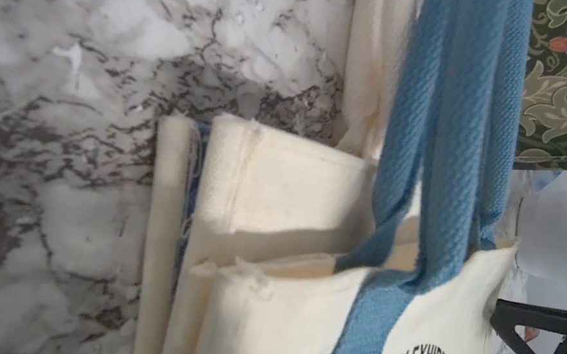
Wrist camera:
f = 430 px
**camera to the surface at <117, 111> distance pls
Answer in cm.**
Looks like 10.1 cm.

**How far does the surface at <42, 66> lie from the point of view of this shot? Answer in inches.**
Roughly 3.3 in from the viewpoint.

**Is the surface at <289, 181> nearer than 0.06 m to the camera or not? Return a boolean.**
False

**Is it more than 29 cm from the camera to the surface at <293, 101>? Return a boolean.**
False

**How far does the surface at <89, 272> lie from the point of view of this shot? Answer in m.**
0.096 m, roughly.

